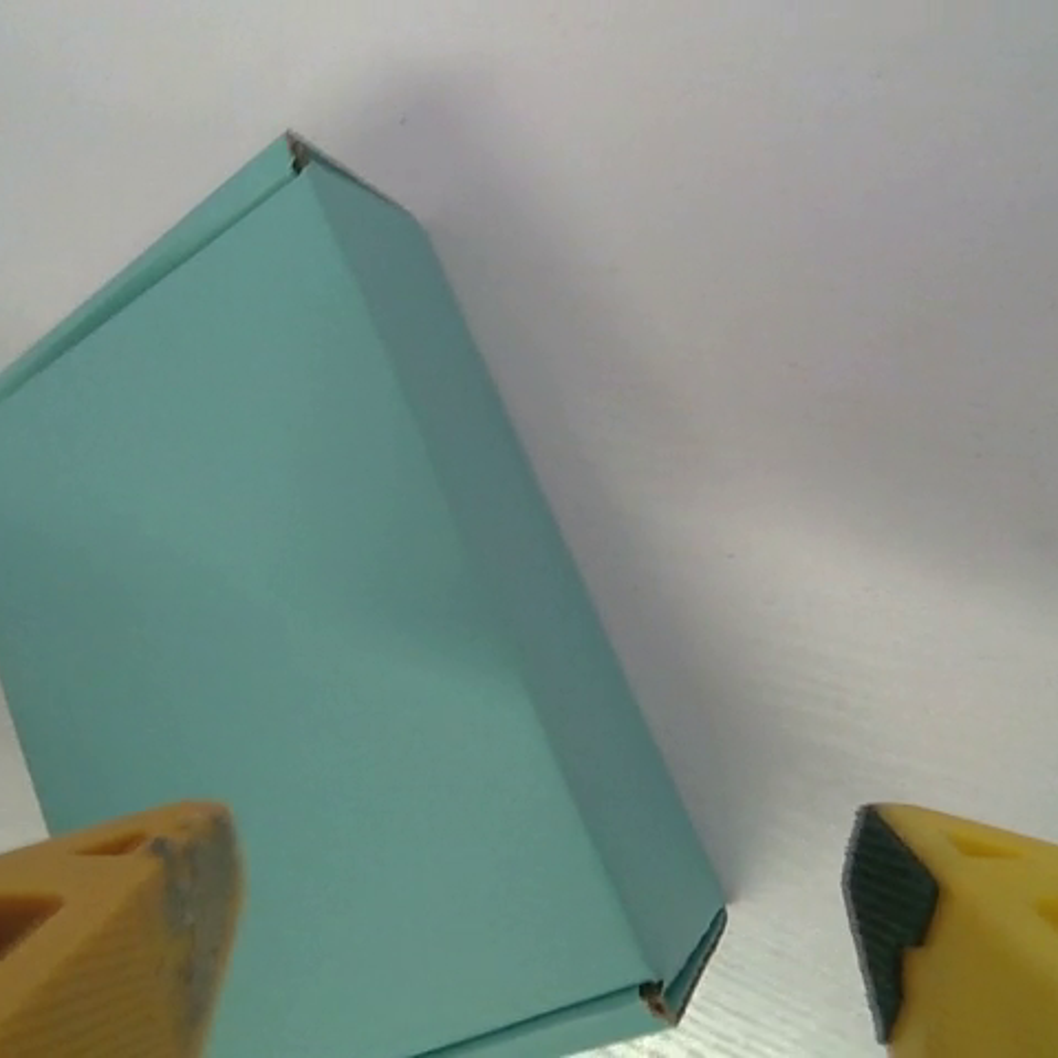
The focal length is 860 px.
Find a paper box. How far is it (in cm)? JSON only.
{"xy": [270, 662], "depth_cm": 14.3}
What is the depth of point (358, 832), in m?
0.137
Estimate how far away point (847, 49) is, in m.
0.149
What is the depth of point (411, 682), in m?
0.133
